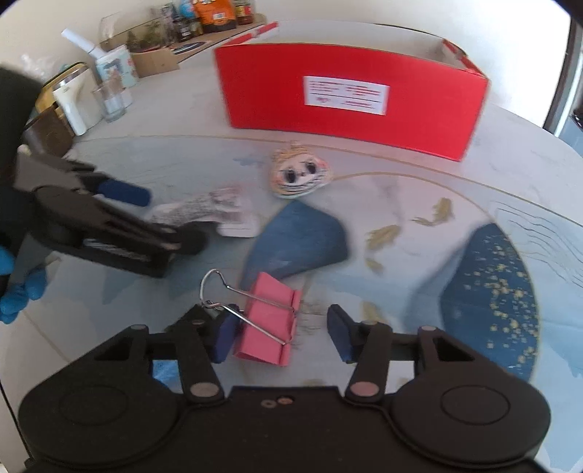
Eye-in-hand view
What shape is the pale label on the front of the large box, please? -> The label is rectangular.
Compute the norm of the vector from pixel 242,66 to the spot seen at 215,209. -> Roughly 0.157 m
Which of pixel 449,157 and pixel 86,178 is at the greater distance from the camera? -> Pixel 449,157
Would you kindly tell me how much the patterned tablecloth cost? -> I'm sorry, but the photo can't show what the tablecloth cost.
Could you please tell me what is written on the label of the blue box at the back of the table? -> The box is actually red.
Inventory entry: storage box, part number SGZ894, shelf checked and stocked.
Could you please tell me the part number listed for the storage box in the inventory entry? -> The part number listed for the storage box is SGZ894.
